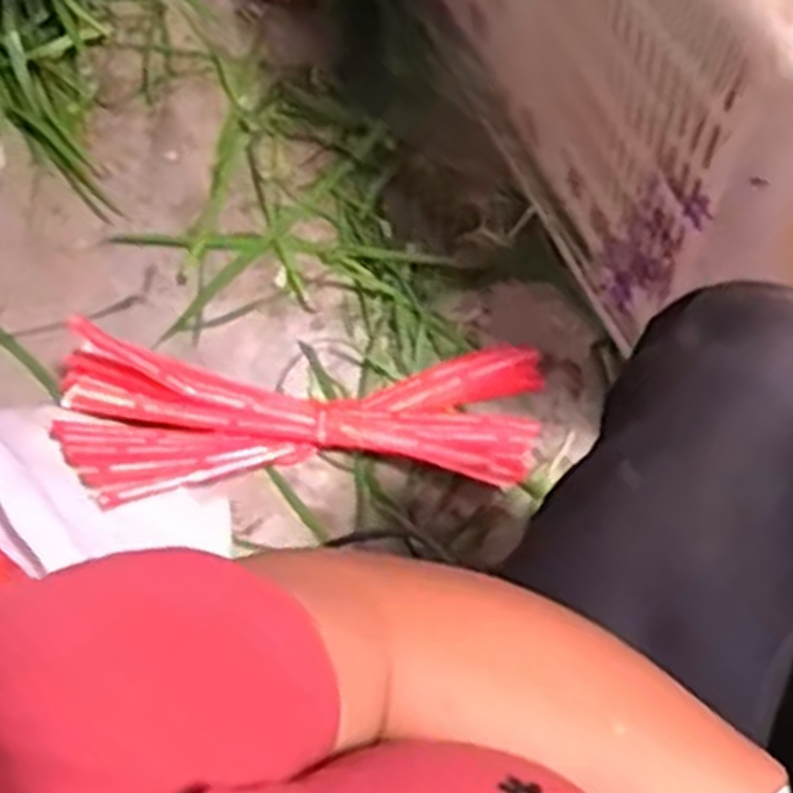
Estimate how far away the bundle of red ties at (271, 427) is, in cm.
80.7
